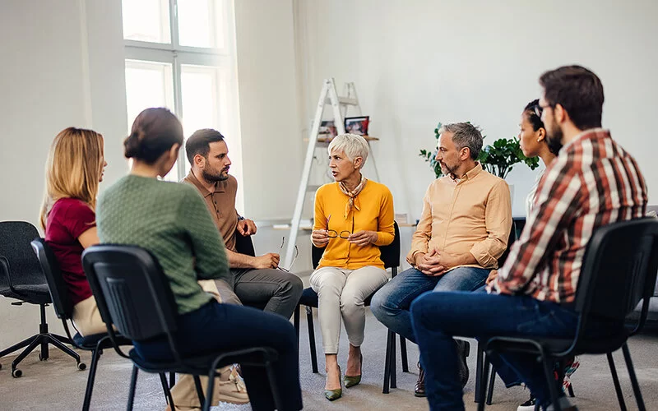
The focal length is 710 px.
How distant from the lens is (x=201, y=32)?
225 inches

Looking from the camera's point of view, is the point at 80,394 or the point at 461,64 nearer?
the point at 80,394

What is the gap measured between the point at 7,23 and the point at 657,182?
425cm

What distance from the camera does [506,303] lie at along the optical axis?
2.01m

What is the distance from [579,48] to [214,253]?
3590mm

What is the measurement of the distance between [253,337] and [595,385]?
182 centimetres

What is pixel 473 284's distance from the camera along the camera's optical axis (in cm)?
298

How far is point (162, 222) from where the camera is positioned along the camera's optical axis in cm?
189

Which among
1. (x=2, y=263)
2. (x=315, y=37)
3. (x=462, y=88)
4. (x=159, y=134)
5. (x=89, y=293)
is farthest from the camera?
(x=315, y=37)

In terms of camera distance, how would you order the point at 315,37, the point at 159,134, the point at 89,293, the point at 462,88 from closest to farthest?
the point at 159,134, the point at 89,293, the point at 462,88, the point at 315,37

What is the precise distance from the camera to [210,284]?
2336 millimetres

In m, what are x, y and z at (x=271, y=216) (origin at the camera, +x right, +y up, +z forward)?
(-0.48, -0.09, 5.91)

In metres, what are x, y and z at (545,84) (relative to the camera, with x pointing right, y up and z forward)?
(0.61, 0.34, 2.02)

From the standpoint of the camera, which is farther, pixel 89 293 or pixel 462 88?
pixel 462 88

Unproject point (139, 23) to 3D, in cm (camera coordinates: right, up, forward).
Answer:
(-141, 136, 532)

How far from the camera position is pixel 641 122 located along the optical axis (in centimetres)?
450

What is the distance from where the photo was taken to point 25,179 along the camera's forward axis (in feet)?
15.3

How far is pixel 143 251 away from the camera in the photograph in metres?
1.83

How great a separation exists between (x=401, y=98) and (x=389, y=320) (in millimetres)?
2958

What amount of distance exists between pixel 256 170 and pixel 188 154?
2.57 metres

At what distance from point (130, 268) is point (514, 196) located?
364 centimetres

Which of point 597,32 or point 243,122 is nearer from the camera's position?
point 597,32

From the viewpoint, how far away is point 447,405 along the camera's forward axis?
2.16 m
